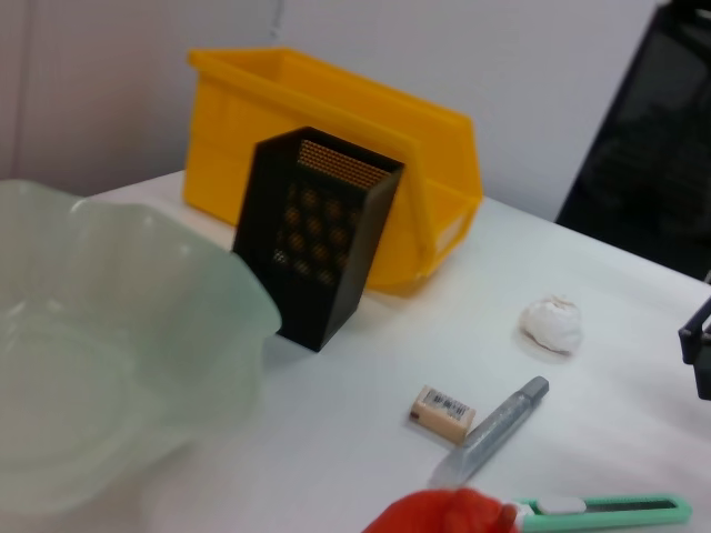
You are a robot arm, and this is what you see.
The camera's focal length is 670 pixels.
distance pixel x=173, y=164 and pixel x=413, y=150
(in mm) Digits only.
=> 356
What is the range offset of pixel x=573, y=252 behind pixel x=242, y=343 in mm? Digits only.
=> 386
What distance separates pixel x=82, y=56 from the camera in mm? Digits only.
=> 523
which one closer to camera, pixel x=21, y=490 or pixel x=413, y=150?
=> pixel x=21, y=490
